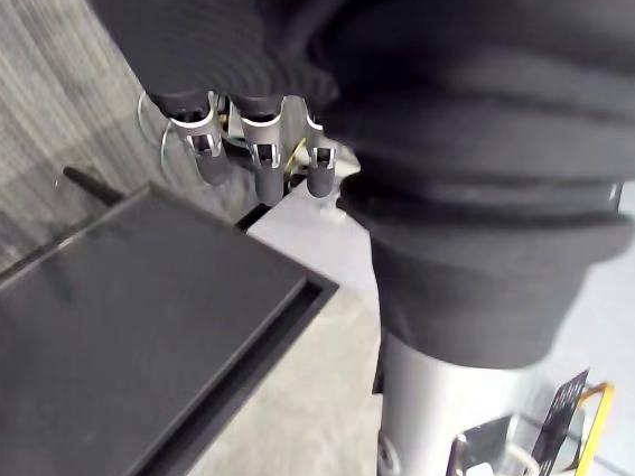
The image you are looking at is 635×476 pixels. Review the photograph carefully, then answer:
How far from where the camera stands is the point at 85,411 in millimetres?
330

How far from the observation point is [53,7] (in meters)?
0.543

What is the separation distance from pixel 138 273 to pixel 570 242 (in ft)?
1.567

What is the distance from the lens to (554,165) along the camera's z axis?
4.2 centimetres

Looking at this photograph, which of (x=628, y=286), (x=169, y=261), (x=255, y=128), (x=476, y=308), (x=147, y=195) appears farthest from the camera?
(x=628, y=286)

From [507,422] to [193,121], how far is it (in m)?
0.143

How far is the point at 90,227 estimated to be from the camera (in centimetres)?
50.8

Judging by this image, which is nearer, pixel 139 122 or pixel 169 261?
pixel 169 261

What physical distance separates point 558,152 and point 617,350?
1.020 metres

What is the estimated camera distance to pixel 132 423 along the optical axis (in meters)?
0.319

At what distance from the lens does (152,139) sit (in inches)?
30.64

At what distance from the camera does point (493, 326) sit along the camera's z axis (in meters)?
0.063

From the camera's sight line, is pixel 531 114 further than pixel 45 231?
No

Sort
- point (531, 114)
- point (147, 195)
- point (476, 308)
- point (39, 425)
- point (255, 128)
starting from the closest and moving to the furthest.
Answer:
point (531, 114)
point (476, 308)
point (255, 128)
point (39, 425)
point (147, 195)

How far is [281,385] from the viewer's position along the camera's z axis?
0.330 meters

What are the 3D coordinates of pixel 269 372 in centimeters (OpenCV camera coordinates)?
(-4.9, 13.5, 33.9)

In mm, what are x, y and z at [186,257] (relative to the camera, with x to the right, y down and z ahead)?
(-175, 26, 450)

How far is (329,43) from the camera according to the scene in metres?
0.049

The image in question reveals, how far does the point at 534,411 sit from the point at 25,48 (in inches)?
44.08

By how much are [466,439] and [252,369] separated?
282mm

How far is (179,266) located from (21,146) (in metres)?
0.422

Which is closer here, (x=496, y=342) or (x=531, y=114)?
(x=531, y=114)

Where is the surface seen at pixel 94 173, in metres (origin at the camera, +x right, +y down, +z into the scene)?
(-0.469, -0.136, 0.706)
